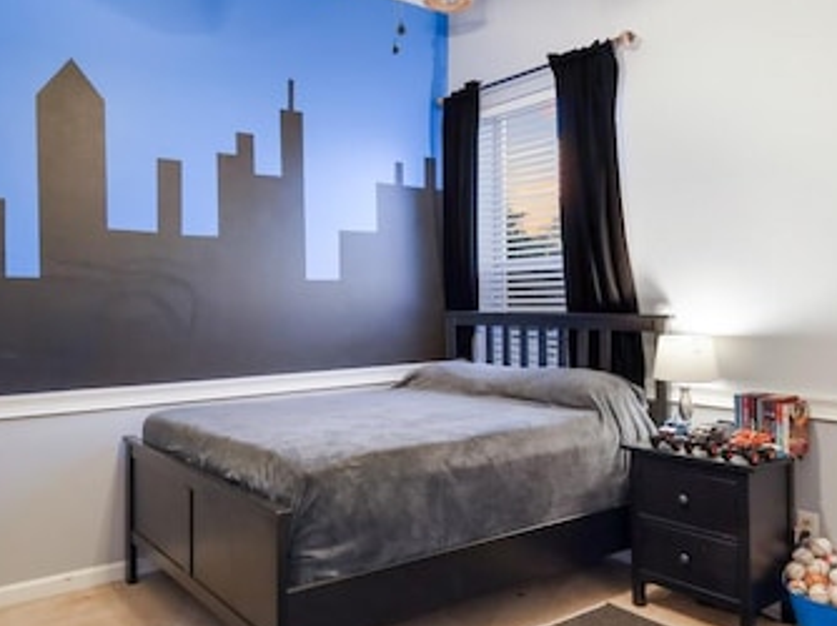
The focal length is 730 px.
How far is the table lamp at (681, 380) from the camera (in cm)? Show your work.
Opposite edges: (685, 333), (685, 420)
Actual size: about 35.9 cm
Size in pixels = 420 - 333 = 87 px
Depth = focal length * actual size / size in pixels = 730 * 35.9 / 87 = 301.2 cm
